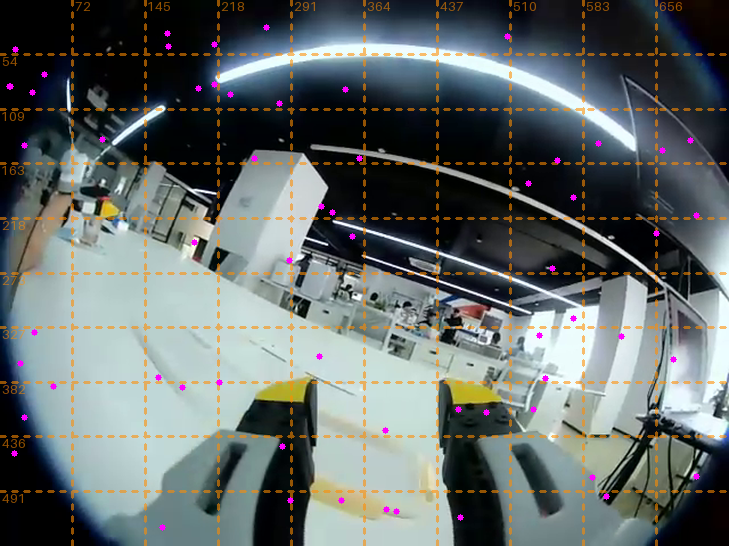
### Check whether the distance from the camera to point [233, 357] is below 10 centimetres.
No

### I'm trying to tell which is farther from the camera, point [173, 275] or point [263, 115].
Point [263, 115]

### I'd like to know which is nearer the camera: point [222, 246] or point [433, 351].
Point [433, 351]

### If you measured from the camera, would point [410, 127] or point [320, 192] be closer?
Point [410, 127]

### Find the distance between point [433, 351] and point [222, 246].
309 centimetres

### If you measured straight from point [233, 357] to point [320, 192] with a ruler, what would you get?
388 centimetres

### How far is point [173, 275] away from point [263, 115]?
308 centimetres

